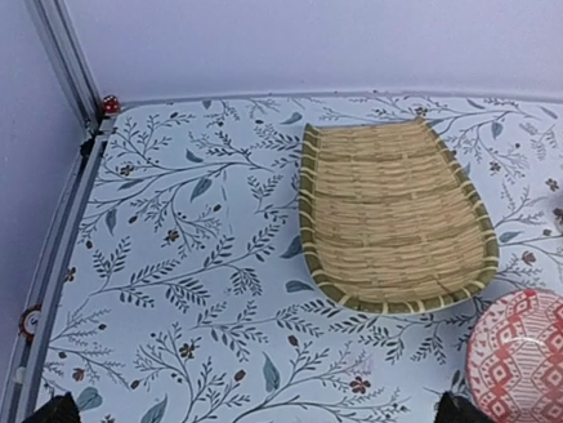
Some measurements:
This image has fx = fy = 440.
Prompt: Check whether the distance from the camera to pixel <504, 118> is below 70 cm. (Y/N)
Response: Y

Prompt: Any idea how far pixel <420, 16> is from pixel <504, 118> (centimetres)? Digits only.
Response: 16.0

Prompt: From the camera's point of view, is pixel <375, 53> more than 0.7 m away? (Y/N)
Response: N

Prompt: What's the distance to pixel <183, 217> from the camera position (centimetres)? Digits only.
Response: 41.3

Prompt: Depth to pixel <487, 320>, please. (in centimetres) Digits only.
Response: 29.3

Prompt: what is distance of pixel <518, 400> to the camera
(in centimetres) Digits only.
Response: 28.7

